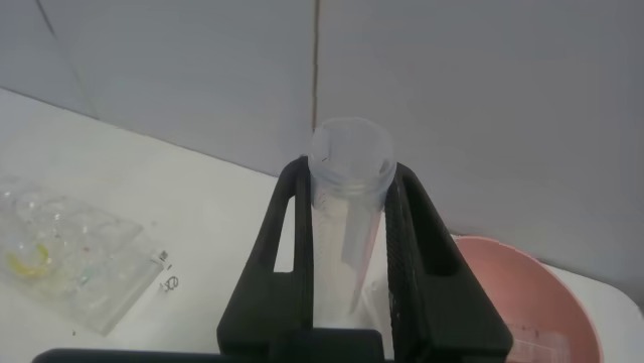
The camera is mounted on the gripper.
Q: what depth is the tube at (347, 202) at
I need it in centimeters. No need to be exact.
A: 11
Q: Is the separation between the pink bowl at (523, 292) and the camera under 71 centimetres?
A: Yes.
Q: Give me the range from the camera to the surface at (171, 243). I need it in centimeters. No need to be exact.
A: 38
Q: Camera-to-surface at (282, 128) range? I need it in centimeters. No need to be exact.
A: 40
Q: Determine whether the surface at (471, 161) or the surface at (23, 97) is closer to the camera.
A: surface at (471, 161)
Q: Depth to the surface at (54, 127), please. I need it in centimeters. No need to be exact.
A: 54
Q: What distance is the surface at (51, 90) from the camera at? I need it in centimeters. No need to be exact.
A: 55
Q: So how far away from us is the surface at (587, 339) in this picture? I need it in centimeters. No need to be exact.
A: 25
